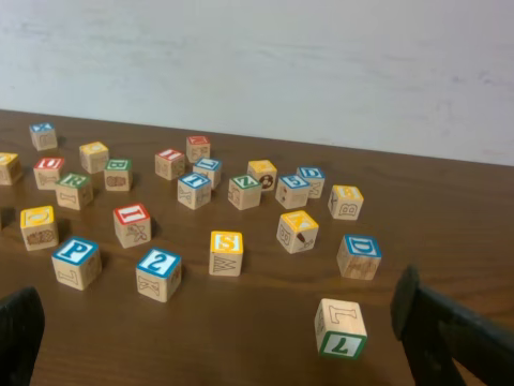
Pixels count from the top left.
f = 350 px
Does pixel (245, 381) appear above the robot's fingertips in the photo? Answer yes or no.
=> No.
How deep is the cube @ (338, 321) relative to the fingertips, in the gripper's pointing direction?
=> That'd be 12.5 cm.
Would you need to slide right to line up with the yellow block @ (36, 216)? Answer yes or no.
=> No
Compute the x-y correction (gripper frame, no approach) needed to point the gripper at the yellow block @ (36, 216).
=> Shift 17.7 cm left and 9.2 cm down.
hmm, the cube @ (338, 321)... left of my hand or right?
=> Easy: right.
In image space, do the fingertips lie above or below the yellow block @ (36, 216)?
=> In the photo, the fingertips are below the yellow block @ (36, 216).
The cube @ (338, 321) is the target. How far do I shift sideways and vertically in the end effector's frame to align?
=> Move 9.2 cm right and 12.5 cm down.
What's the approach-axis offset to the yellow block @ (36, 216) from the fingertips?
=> 22.6 cm or so.
